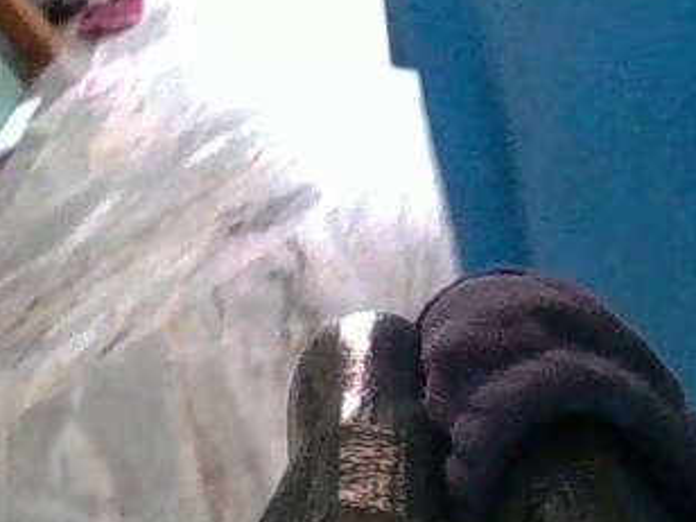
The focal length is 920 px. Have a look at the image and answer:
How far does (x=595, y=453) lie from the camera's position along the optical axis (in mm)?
67

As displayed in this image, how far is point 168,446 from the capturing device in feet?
3.95

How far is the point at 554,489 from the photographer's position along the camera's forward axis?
2.48 inches

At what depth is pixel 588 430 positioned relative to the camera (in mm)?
68

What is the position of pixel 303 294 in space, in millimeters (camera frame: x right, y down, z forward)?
(-61, 48, 1286)

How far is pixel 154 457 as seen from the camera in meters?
1.20

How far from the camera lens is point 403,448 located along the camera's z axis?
2.70 inches

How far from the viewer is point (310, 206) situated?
1421 mm

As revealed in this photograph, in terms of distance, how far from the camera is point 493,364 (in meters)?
0.07

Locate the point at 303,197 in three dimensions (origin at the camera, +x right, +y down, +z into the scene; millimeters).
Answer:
(-68, -98, 1447)

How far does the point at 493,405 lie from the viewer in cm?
6.7

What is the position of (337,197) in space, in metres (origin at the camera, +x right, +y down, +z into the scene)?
(-0.015, -0.095, 1.405)
